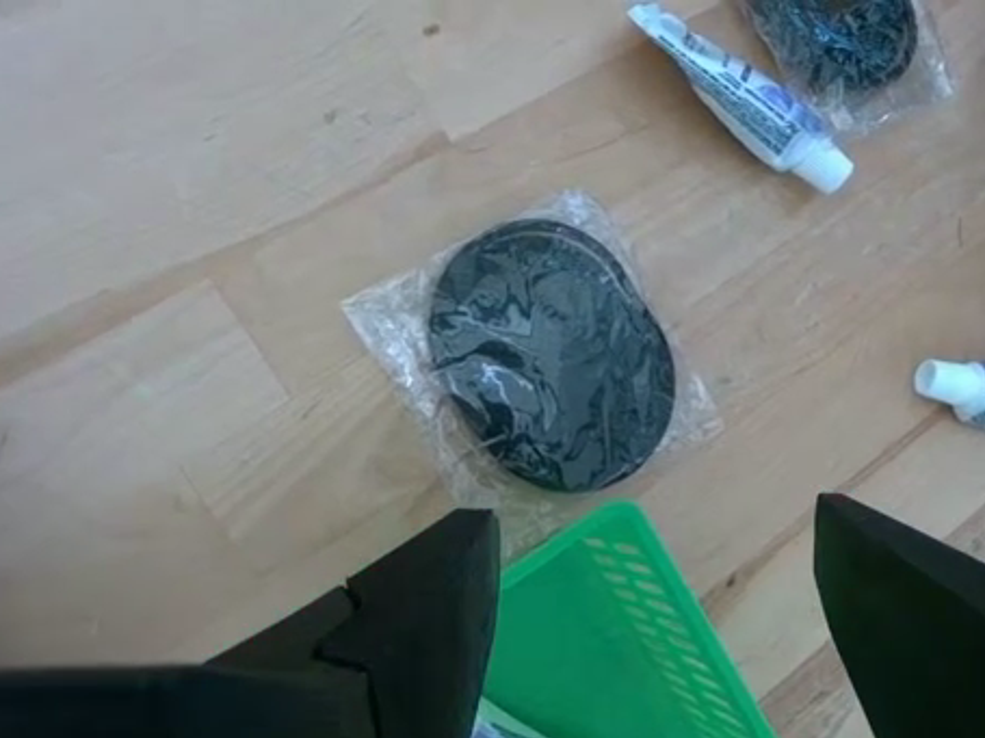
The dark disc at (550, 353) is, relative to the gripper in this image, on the left.
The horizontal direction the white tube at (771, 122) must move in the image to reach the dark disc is left.
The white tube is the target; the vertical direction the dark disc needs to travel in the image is up.
